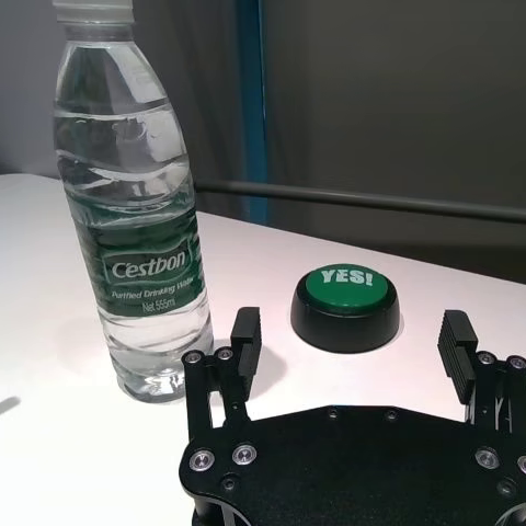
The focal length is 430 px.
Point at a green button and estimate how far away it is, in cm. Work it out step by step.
Pixel: (340, 285)
Endpoints: (306, 287), (387, 287)
Size in pixels = 387 - 306 = 81 px
Real size ~ 6.2 cm
Depth = focal length * real size / size in pixels = 430 * 6.2 / 81 = 32.9 cm
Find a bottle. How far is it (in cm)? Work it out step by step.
Pixel: (118, 141)
Endpoints: (71, 211), (191, 178)
Size in pixels = sqrt((191 - 71)**2 + (211 - 178)**2) = 124 px
Real size ~ 6.0 cm
Depth = focal length * real size / size in pixels = 430 * 6.0 / 124 = 20.8 cm
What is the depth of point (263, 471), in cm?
10.1
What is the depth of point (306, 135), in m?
0.900
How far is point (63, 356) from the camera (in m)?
0.327
